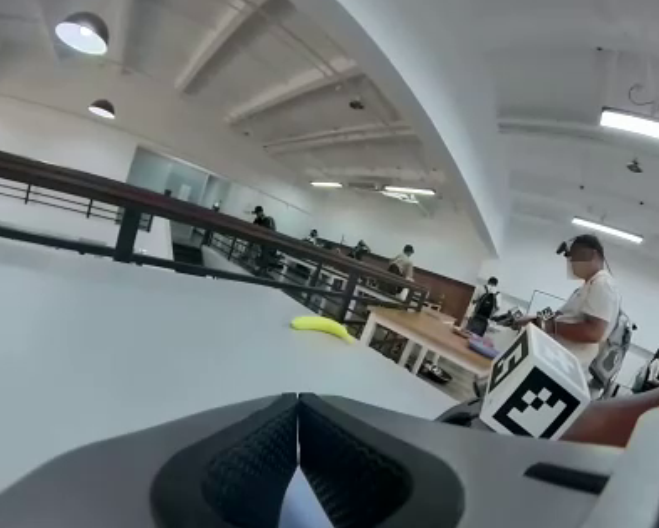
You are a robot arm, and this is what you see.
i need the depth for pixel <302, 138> 5.6 m.
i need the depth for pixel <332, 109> 4.4 m.
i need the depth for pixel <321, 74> 3.5 m.
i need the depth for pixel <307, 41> 2.8 m.
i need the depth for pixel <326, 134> 5.2 m.
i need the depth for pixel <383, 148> 5.1 m.
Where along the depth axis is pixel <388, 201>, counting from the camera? 6.2 m.
